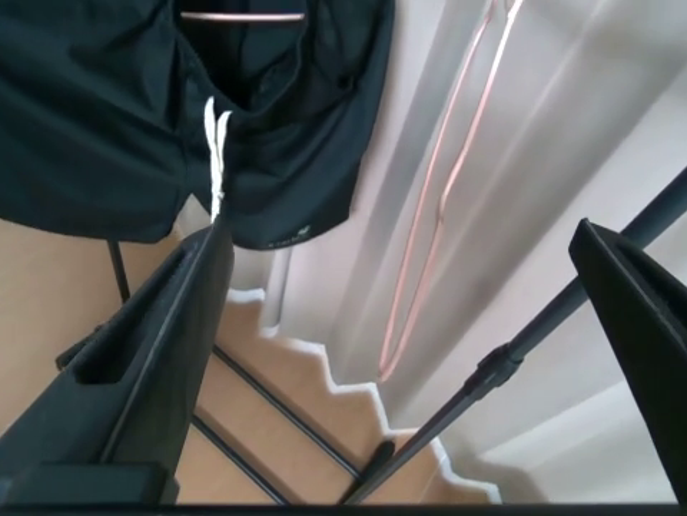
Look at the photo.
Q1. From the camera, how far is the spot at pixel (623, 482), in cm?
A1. roughly 86.8 centimeters

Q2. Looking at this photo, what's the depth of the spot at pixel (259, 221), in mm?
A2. roughly 761 millimeters

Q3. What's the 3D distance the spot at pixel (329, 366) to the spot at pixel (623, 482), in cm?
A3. roughly 81.9 centimeters

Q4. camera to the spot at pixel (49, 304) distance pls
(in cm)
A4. roughly 128.8 centimeters

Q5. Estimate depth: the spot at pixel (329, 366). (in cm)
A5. roughly 142.2 centimeters

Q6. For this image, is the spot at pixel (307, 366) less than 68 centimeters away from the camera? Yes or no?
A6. no

